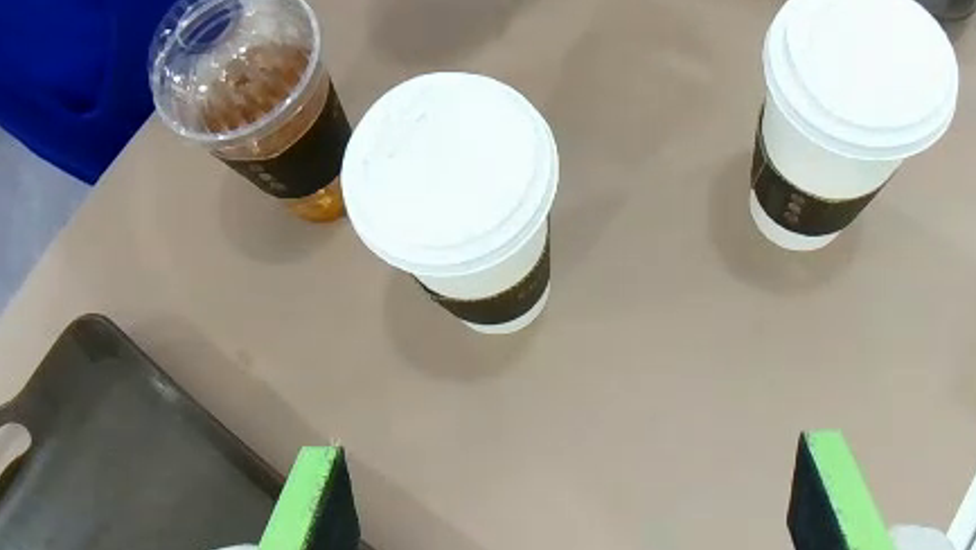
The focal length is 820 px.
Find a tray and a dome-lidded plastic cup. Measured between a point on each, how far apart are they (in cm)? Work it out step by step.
Tray: at (129, 485), depth ≈ 45.0 cm
Dome-lidded plastic cup: at (244, 86), depth ≈ 37.6 cm
Difference in the image plane ≈ 25.9 cm
Depth difference = 45.0 - 37.6 = 7.4 cm
Straight-line distance = sqrt(difference in the image plane^2 + depth difference^2) = sqrt(25.9^2 + 7.4^2) = 26.9 cm
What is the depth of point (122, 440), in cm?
46.2
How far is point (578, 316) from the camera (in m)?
0.469
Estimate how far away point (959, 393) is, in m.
0.425
